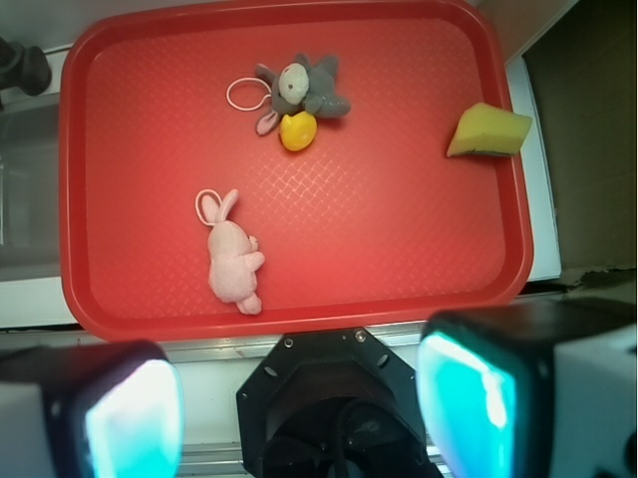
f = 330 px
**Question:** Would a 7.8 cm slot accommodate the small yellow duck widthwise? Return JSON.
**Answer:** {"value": true}

